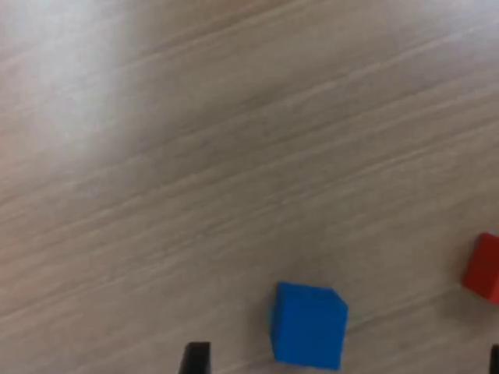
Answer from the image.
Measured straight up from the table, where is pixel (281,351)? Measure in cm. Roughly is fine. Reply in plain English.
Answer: Relative to the table, the height of pixel (281,351) is 3 cm.
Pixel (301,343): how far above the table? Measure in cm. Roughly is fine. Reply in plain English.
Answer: Measured up from the table, pixel (301,343) is at 3 cm.
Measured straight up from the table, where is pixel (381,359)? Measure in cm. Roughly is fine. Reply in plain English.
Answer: Measured up from the table, pixel (381,359) is at 0 cm.
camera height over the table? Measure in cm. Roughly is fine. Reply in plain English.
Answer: The camera is 21 cm above the table.
